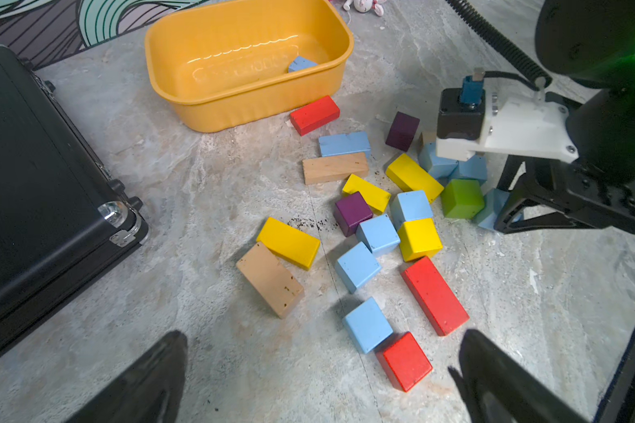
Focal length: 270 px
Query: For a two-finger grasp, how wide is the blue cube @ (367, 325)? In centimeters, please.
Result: 3.2 centimeters
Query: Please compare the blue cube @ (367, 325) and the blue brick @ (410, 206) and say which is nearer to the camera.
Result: the blue cube
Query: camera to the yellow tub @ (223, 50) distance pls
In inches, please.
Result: 16.3 inches
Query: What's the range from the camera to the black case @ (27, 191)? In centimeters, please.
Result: 23.6 centimeters
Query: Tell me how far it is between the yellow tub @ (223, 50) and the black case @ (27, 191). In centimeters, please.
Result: 28.3 centimeters
